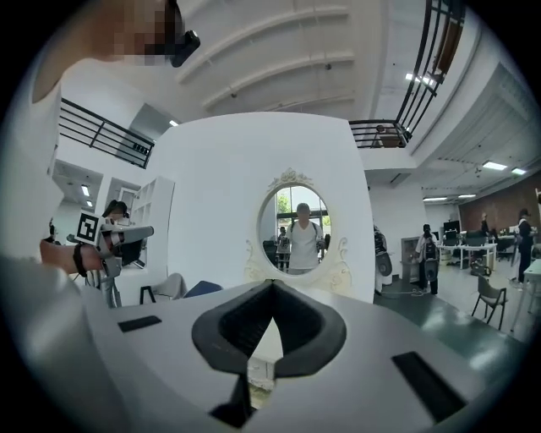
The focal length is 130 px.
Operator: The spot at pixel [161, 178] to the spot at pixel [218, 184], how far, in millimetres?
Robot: 941 mm
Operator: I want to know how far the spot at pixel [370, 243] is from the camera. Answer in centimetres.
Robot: 57.8 cm
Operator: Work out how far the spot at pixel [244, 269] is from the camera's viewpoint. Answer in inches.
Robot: 32.3 in
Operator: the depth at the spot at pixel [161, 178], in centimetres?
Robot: 124.9 cm
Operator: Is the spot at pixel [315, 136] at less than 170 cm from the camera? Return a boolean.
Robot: true
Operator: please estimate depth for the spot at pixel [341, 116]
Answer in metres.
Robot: 3.526 m
